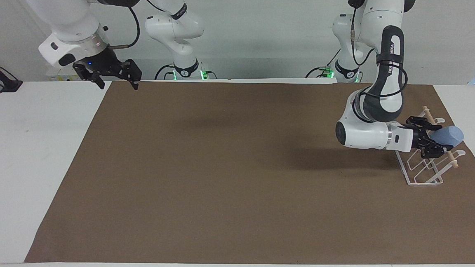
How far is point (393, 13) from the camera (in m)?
0.697
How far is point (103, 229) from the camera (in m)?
0.832
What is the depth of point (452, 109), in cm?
117.1
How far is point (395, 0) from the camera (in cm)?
69.9
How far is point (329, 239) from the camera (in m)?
0.827
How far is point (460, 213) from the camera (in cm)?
88.8
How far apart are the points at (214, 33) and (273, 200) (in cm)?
126.2
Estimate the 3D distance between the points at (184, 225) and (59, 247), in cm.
38.1
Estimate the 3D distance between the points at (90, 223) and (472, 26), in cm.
241.2
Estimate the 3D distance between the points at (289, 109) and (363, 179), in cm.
42.7
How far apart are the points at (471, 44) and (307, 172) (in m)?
1.794
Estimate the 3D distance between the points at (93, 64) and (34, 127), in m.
0.754
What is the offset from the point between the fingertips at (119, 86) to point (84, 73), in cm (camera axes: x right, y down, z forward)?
-6.1, -2.4, -5.5
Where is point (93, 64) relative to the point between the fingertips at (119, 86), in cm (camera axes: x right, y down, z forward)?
1.9, -2.5, -13.8
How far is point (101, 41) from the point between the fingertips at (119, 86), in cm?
18.9
